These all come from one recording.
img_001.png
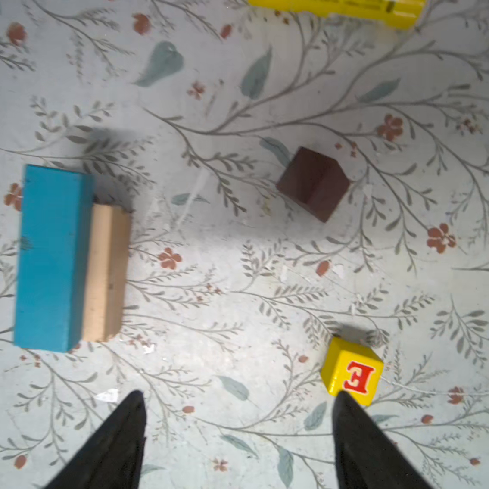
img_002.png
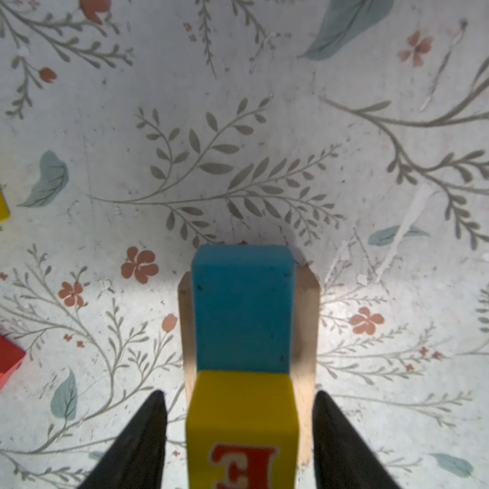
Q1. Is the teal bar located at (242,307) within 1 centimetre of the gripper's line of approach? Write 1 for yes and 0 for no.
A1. 0

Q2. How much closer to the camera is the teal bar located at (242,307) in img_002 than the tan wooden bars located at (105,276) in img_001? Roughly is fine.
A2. 8 centimetres

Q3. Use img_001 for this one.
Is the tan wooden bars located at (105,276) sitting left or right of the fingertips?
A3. Left

